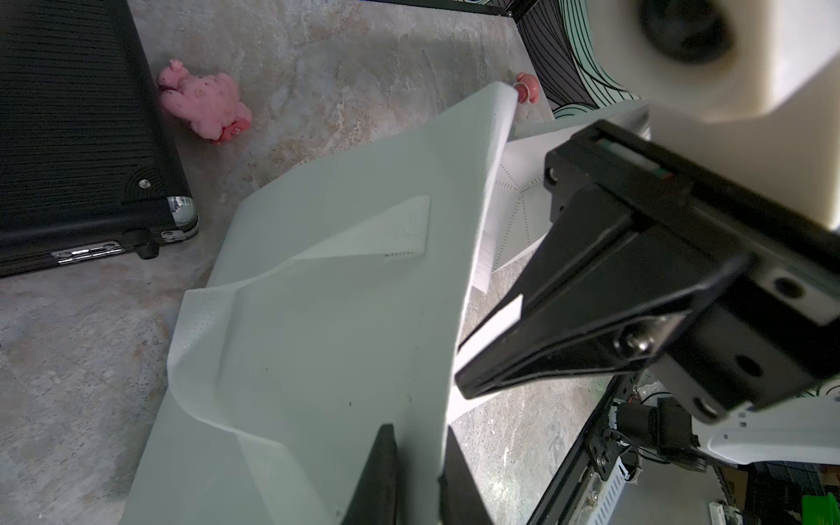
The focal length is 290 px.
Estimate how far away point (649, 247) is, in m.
0.095
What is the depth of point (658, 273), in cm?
9.0
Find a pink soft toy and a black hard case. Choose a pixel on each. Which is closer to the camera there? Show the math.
Pink soft toy: at (204, 101), depth ~ 25.4 cm
Black hard case: at (82, 136), depth ~ 19.3 cm
Depths: 19.3 < 25.4
Closer: black hard case
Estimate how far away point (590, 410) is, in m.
0.495
